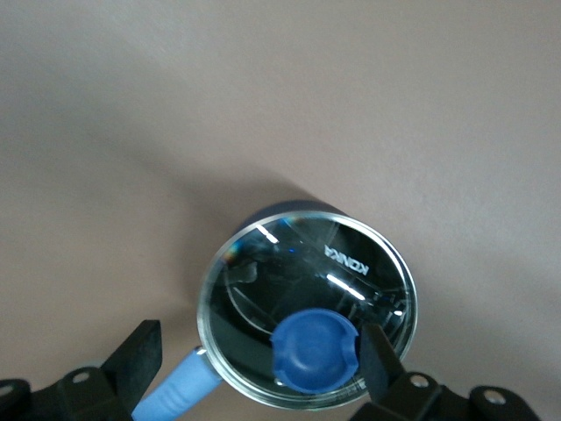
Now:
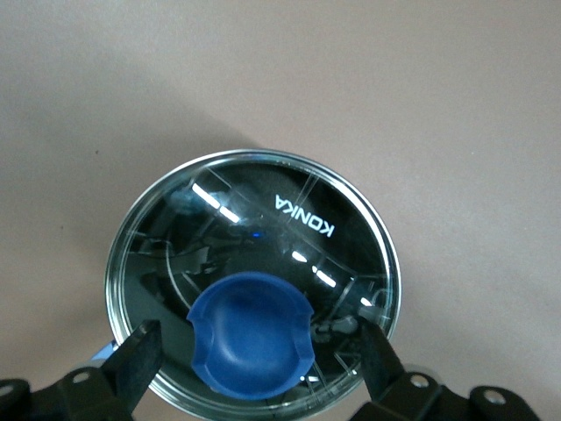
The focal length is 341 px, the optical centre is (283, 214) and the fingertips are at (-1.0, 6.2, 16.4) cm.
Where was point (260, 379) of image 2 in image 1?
[320, 379]
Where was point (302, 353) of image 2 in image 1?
[349, 361]
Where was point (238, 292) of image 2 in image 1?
[304, 322]
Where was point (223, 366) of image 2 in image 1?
[294, 371]
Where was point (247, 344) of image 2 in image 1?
[310, 356]
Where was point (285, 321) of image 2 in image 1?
[336, 340]
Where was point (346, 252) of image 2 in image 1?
[373, 275]
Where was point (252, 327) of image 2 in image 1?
[313, 345]
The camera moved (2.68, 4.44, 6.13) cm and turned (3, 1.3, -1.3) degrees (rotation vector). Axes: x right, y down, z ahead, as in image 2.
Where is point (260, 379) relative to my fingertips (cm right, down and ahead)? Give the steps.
Match in image 1: (320, 379)
Lens distortion: small
Without the rotation = (320, 379) rotated by (-3, -1.3, 1.3) degrees = (309, 402)
Disparity in x = 309 − 260 = 49 px
Pixels from centre = 309 − 283 = 26 px
Depth = (focal length × move right − pixels from centre × move ahead) ÷ disparity = (341 × 2.68 − 26 × 6.13) ÷ 49 = (913.88 − 159.38) ÷ 49 = 754.5 ÷ 49 = 15.4 cm
Right of the camera = (x − centre x) × depth ÷ focal length = (260 − 283) × 15.4 ÷ 341 = -1.0 cm
Down from the camera = (y − centre y) × depth ÷ focal length = (379 − 214) × 15.4 ÷ 341 = 7.5 cm
Offset = (right, down, depth) − fingertips = (-1.0, 7.5, 15.4) − (-1.0, 6.2, 16.4) = (0.0, 1.3, -1.0) cm
Between the fingers? maybe
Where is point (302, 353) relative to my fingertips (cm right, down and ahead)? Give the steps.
Match in image 1: (349, 361)
Lens distortion: small
Without the rotation = (349, 361) rotated by (-3, -1.3, 1.3) degrees = (339, 383)
Disparity in x = 339 − 302 = 37 px
Pixels from centre = 339 − 283 = 56 px
Depth = (focal length × move right − pixels from centre × move ahead) ÷ disparity = (341 × 2.68 − 56 × 6.13) ÷ 37 = (913.88 − 343.28) ÷ 37 = 570.6 ÷ 37 = 15.4 cm
Right of the camera = (x − centre x) × depth ÷ focal length = (302 − 283) × 15.4 ÷ 341 = 0.9 cm
Down from the camera = (y − centre y) × depth ÷ focal length = (353 − 214) × 15.4 ÷ 341 = 6.3 cm
Offset = (right, down, depth) − fingertips = (0.9, 6.3, 15.4) − (-1.0, 6.2, 16.4) = (1.9, 0.1, -1.0) cm
Between the fingers? yes
